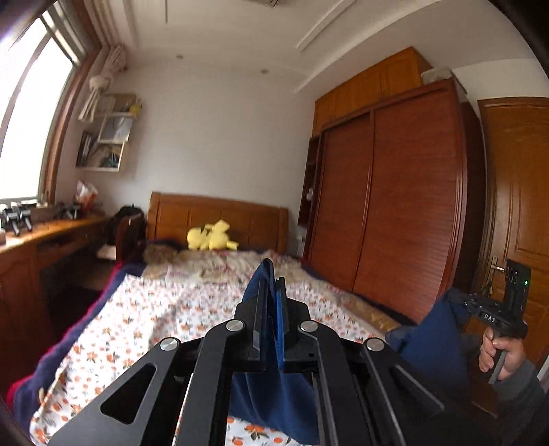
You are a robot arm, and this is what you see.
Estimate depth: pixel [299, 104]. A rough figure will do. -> 2.3 m
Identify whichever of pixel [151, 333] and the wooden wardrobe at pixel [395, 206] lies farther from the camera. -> the wooden wardrobe at pixel [395, 206]
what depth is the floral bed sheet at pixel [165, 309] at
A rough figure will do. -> 0.8 m
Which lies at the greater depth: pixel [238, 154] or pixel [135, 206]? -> pixel [238, 154]
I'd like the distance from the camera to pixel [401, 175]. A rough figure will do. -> 1.1 m
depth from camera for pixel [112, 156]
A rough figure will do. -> 1.5 m
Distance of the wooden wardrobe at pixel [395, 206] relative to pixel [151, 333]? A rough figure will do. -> 1.4 m
